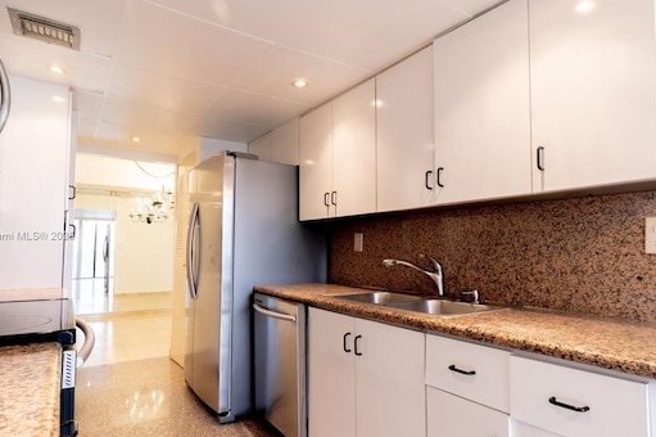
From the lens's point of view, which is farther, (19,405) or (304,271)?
(304,271)

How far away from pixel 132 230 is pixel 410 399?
25.4 feet

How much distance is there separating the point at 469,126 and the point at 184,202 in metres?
3.05

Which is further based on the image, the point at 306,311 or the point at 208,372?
the point at 208,372

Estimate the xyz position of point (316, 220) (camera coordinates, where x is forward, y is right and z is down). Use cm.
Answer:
(289, -9, 2)

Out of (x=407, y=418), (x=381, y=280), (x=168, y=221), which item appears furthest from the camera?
(x=168, y=221)

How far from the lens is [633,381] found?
3.08 feet

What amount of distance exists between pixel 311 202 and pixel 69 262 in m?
1.73

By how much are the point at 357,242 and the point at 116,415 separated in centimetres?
207

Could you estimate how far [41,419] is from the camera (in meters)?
0.65

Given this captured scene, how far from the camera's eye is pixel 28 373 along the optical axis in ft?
2.96

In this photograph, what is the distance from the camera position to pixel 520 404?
1.14m

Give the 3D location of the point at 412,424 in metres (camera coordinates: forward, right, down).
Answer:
(1.48, 0.33, 0.80)

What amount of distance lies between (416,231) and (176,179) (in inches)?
126

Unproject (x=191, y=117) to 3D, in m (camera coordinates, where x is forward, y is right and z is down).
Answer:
(3.19, -1.10, -0.81)

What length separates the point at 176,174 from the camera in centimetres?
461

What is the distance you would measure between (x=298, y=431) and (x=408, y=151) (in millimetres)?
1664

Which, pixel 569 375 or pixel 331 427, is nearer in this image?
pixel 569 375

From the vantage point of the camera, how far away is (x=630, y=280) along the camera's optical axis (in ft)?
4.86

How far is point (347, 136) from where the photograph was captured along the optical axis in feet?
8.51

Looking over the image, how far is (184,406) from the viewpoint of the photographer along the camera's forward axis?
2.82 metres

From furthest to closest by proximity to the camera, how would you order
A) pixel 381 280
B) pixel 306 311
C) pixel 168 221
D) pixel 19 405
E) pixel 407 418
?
1. pixel 168 221
2. pixel 381 280
3. pixel 306 311
4. pixel 407 418
5. pixel 19 405

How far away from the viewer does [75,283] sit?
25.0ft
